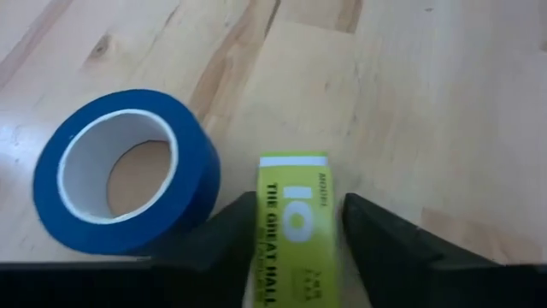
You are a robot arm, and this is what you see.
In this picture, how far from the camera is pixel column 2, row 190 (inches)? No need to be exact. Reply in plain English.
In this image, the depth of pixel column 2, row 190 is roughly 5 inches.
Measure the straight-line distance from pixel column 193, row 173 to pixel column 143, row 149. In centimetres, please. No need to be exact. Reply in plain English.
A string stretched from pixel column 193, row 173 to pixel column 143, row 149 would measure 5 centimetres.
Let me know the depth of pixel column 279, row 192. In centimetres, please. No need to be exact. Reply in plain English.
In camera coordinates, pixel column 279, row 192 has a depth of 11 centimetres.
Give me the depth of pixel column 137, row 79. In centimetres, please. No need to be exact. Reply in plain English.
The depth of pixel column 137, row 79 is 16 centimetres.
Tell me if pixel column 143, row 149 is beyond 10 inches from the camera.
No
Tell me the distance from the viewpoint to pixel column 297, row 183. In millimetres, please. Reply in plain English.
From the viewpoint of this photo, pixel column 297, row 183 is 110 millimetres away.
